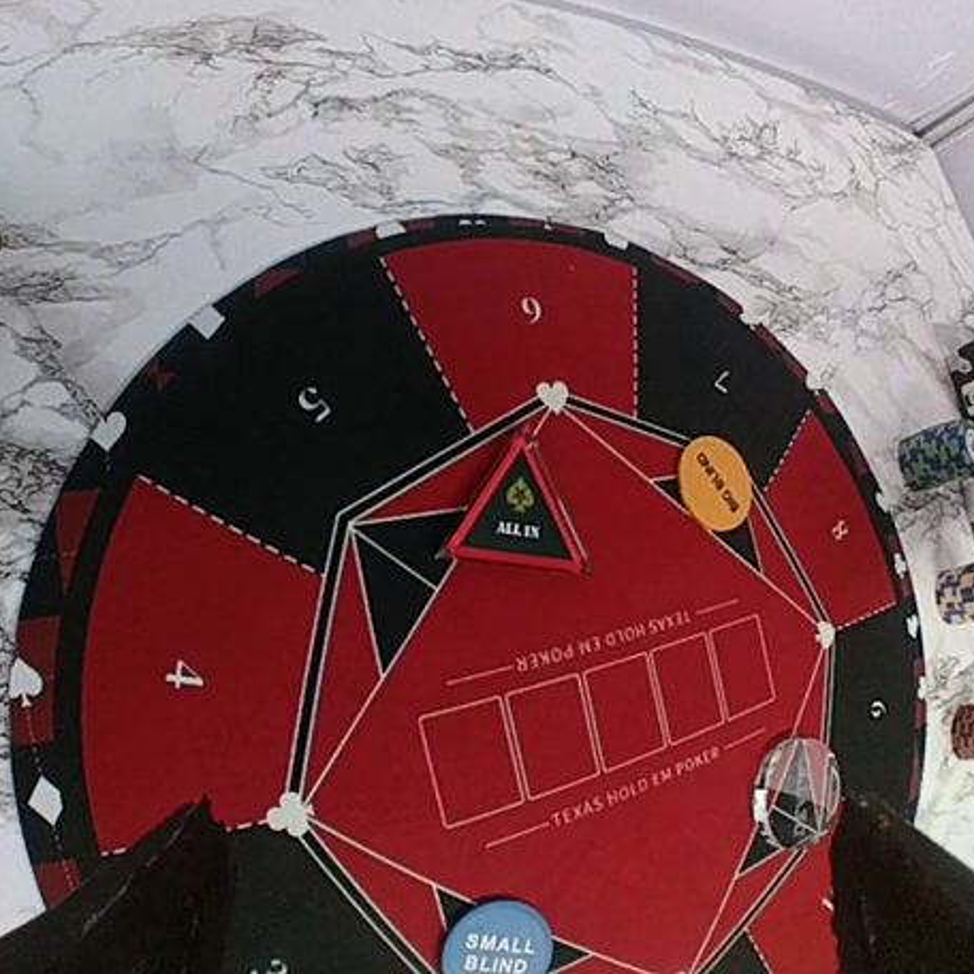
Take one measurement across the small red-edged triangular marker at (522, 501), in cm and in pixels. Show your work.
Actual size ~ 5.5 cm
Opposite edges: (515, 564), (531, 436)
Size in pixels = sqrt((531 - 515)**2 + (564 - 436)**2) = 129 px
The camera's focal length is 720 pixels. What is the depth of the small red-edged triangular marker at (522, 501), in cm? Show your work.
Distance from the camera = focal length * actual size / size in pixels = 720 * 5.5 / 129 = 30.7 cm
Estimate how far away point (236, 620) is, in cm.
24.1
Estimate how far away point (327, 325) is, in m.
0.29
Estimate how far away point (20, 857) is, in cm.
18.3
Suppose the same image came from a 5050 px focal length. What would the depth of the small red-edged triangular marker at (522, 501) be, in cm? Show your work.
Distance from the camera = focal length * actual size / size in pixels = 5050 * 5.5 / 129 = 215.3 cm
